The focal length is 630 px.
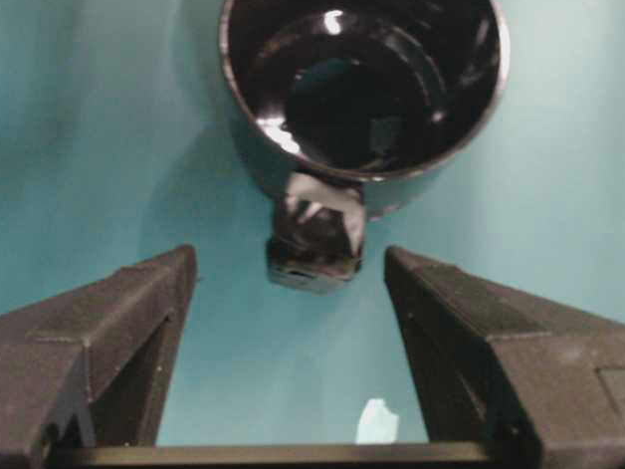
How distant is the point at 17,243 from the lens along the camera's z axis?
0.670ft

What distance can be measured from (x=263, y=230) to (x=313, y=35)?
0.223ft

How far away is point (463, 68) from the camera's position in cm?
18.7

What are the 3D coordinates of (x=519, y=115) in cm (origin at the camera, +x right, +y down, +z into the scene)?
(7.3, -4.2, 22.4)

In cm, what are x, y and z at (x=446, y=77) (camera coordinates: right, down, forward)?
(4.2, -4.9, 19.7)

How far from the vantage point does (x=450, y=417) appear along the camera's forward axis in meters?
0.127

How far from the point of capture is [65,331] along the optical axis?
0.327 feet

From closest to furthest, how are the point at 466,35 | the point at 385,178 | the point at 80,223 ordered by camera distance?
the point at 385,178 < the point at 466,35 < the point at 80,223

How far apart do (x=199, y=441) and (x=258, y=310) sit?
0.145 ft

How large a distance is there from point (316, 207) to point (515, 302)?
0.159 ft

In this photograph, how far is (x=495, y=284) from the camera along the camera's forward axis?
0.413 ft

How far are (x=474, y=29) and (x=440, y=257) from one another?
7.4cm

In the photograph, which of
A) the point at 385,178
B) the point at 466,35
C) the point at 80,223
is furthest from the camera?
the point at 80,223

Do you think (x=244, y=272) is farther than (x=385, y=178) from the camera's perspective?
Yes

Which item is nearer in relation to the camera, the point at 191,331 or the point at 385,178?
the point at 385,178

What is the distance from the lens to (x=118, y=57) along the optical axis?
0.219m

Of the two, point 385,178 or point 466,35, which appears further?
point 466,35

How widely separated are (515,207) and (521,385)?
0.136 meters

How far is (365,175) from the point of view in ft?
0.479

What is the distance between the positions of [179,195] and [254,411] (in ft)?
0.244

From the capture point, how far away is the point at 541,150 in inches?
8.75

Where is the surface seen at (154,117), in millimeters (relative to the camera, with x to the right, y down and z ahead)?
(-54, -40, 216)

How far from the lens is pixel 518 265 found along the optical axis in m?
0.213
